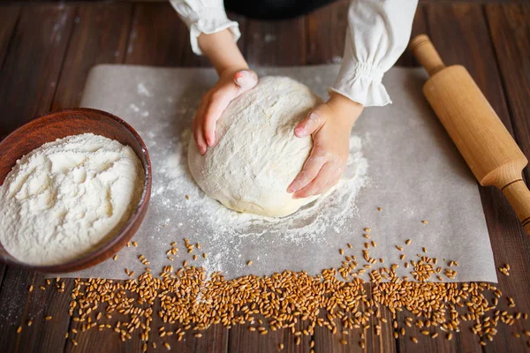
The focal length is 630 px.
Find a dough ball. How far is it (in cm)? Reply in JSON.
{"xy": [257, 149], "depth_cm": 74.8}
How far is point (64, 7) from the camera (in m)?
0.99
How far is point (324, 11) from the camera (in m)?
0.98
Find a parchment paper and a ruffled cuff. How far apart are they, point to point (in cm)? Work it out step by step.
Parchment paper: at (392, 181), depth ≈ 81.2 cm
Ruffled cuff: at (361, 84), depth ≈ 76.6 cm
Difference across the image ≈ 12.7 cm
Depth difference = 81.2 - 76.6 = 4.6 cm
Distance = √(difference across the image² + depth difference²) = √(12.7² + 4.6²) = 13.5 cm
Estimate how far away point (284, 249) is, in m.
0.77
